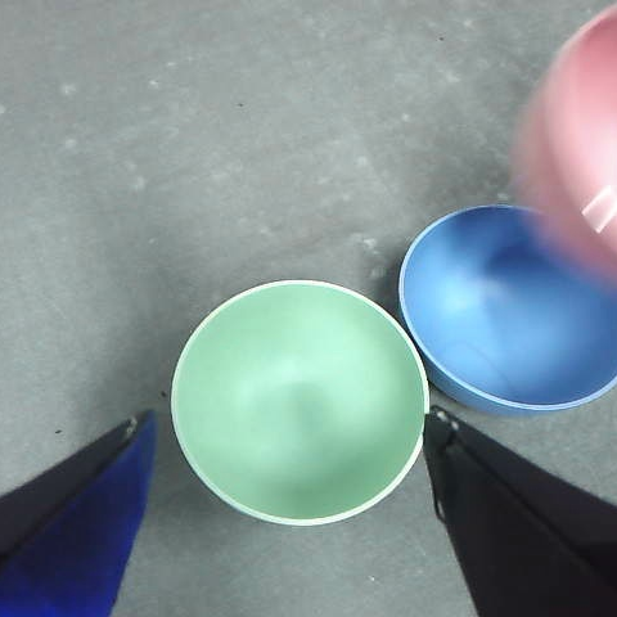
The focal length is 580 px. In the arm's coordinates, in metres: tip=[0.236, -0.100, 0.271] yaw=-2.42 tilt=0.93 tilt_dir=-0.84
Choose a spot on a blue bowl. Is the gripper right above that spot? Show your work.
Blue bowl: pixel (517, 333)
Going straight down, the gripper lands at: (295, 591)
Offset right in the picture ~ 0.162 m
Offset up in the picture ~ 0.167 m
Picture right, in the arm's axes = (cos(yaw), sin(yaw)) = (cos(-2.42), sin(-2.42)) = (-0.751, -0.661)
Picture up, in the arm's axes = (-sin(yaw), cos(yaw)) = (0.661, -0.751)
Move = offset right * picture right + offset up * picture up = 0.162 * (-0.751, -0.661) + 0.167 * (0.661, -0.751) = (-0.011, -0.232) m
Target = tip + move = (0.236, -0.100) + (-0.011, -0.232) = (0.225, -0.332) m
Distance to move = sqrt((-0.011)**2 + (-0.232)**2) = 0.232 m
Lined up (within 0.02 m)? 0.232 >= 0.02, so no
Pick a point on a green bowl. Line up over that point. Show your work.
Green bowl: pixel (300, 382)
Going straight down, the gripper lands at: (295, 591)
Offset right in the picture ~ 0.003 m
Offset up in the picture ~ 0.131 m
Picture right, in the arm's axes = (cos(yaw), sin(yaw)) = (cos(-2.42), sin(-2.42)) = (-0.751, -0.661)
Picture up, in the arm's axes = (-sin(yaw), cos(yaw)) = (0.661, -0.751)
Move = offset right * picture right + offset up * picture up = 0.003 * (-0.751, -0.661) + 0.131 * (0.661, -0.751) = (0.084, -0.100) m
Target = tip + move = (0.236, -0.100) + (0.084, -0.100) = (0.320, -0.200) m
Distance to move = sqrt(0.084**2 + (-0.100)**2) = 0.131 m
Lined up already (within 0.02 m)? 0.131 >= 0.02, so no
